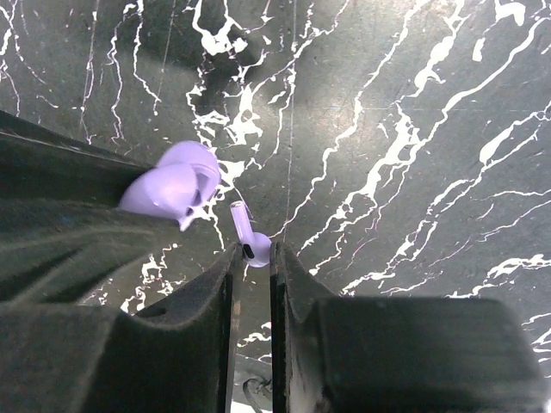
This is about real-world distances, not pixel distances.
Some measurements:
A straight line from the point at x=517, y=129 to the point at x=365, y=277 would be 16.2 cm long.
Between the point at x=247, y=251 and the point at x=365, y=277, the one that lies farther from the camera is the point at x=365, y=277.
The point at x=372, y=20 is at a depth of 17.5 cm.
The distance from the camera to the point at x=517, y=129 comes out to 20.7 cm.
The image puts the point at x=249, y=350 at a depth of 39.8 cm.
